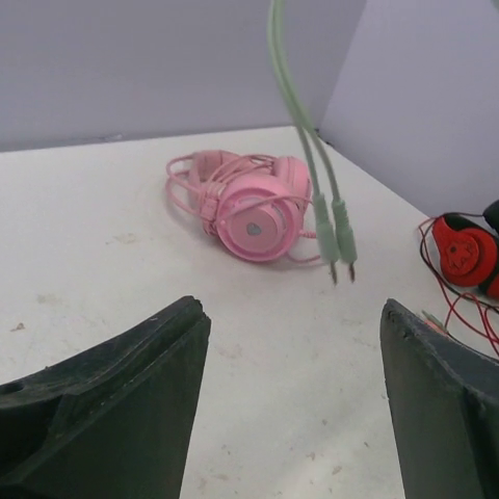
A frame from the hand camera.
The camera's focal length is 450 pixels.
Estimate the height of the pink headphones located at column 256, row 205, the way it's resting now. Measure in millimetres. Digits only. 103
